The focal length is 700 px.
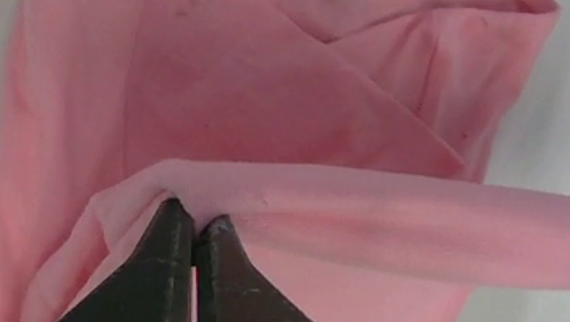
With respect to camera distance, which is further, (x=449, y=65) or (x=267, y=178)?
(x=449, y=65)

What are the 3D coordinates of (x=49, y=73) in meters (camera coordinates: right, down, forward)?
(-0.083, -0.031, 0.237)

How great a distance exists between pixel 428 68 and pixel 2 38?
192mm

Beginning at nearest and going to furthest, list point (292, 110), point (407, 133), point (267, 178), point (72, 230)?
point (267, 178) < point (72, 230) < point (292, 110) < point (407, 133)

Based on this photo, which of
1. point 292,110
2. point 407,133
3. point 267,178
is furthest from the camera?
point 407,133

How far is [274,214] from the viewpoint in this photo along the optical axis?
0.496ft

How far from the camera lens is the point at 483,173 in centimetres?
37.0

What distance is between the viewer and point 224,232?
0.124m

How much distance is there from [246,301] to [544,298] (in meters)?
0.379

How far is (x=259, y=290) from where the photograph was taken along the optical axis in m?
0.098

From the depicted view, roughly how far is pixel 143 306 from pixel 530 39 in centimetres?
31.4

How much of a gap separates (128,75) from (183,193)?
0.413ft

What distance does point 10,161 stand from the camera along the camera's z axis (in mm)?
239

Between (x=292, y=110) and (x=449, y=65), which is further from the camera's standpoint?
(x=449, y=65)

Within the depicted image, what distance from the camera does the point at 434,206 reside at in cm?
18.8

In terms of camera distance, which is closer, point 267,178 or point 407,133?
point 267,178

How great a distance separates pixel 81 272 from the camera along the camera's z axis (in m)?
0.258

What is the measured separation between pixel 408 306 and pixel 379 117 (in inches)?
3.96

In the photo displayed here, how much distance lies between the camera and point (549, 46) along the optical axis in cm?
37.1

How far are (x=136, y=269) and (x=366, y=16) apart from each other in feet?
0.730

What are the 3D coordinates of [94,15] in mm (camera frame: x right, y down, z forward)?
(-68, -52, 240)

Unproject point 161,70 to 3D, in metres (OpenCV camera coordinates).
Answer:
(-0.047, -0.034, 0.260)

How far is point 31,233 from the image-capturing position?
0.251 metres
